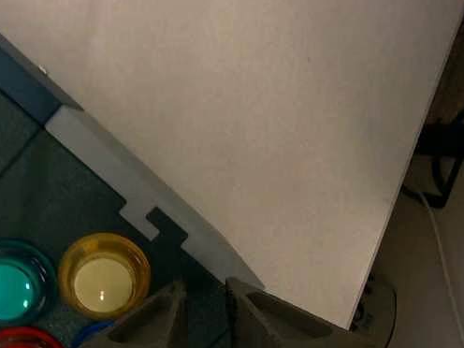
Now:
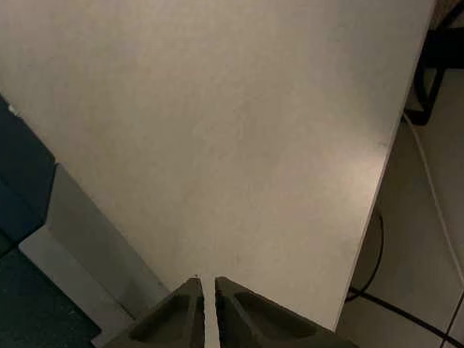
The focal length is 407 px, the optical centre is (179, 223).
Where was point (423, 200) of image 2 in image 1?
[436, 279]
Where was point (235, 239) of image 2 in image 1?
hidden
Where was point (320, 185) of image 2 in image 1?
[325, 229]
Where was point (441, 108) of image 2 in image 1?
[456, 193]
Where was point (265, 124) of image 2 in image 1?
[280, 167]
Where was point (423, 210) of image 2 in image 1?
[435, 289]
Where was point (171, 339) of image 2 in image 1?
on the gripper
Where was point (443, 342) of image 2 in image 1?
out of view
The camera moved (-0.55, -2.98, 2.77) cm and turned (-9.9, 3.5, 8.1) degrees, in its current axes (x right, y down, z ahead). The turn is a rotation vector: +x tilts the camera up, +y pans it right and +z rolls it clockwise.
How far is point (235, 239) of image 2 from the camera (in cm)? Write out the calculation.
Same point in image 1: hidden, so can't triangulate
Estimated depth ≈ 21.7 cm
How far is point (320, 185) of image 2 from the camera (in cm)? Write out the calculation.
Same point in image 1: (325, 229)
Lens distortion: small
With the camera's turn undone = (325, 229) rotated by (9.9, -3.5, -8.1) degrees = (294, 140)
Disparity in y = 140 - 185 = -45 px
Pixels from centre = 140 - 223 = -83 px
Depth = (focal length × move down - pixels from centre × move ahead) / disparity = (407 × (-2.98) - (-83) × 2.77) / (-45) = (-1212.86 - (-229.91)) / (-45) = -982.95 / (-45) = 21.8 cm
